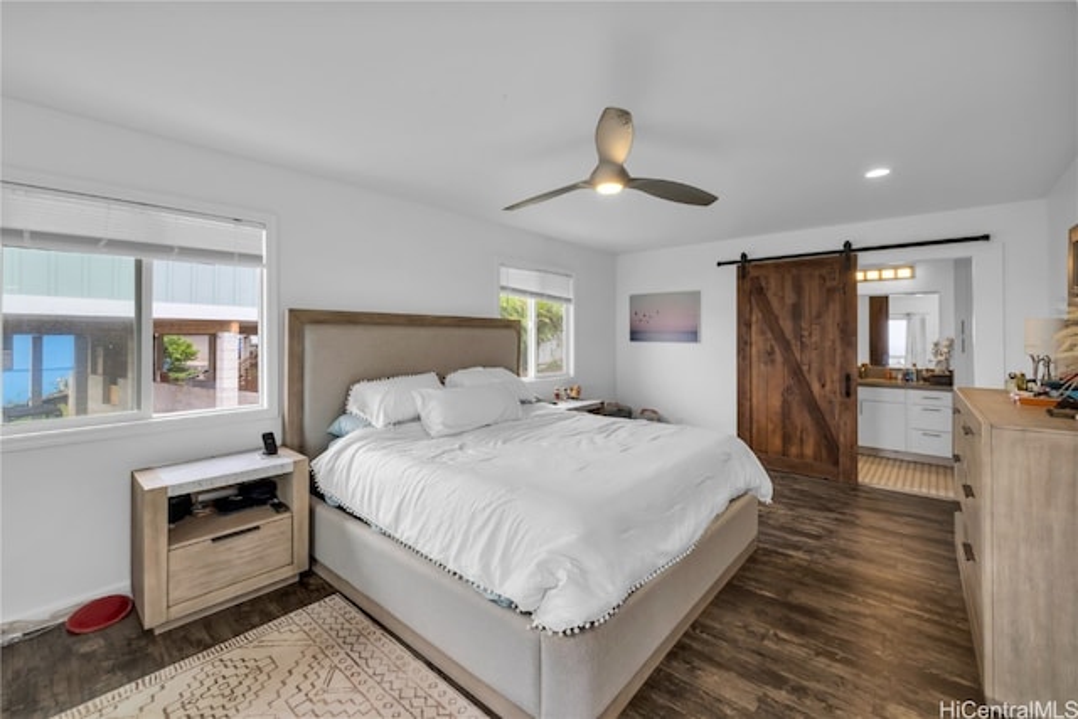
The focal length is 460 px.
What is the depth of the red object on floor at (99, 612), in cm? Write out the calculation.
Edges: (65, 627), (132, 600)
True span ≈ 35.6 cm
Apparent span = √((132 - 65)² + (627 - 600)²) = 72 px
Distance from the camera = focal length · true span / apparent span = 460 · 35.6 / 72 = 227.4 cm
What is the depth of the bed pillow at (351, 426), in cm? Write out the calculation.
Edges: (327, 434), (364, 419)
True span ≈ 26.5 cm
Apparent span = √((364 - 327)² + (434 - 419)²) = 40 px
Distance from the camera = focal length · true span / apparent span = 460 · 26.5 / 40 = 304.8 cm
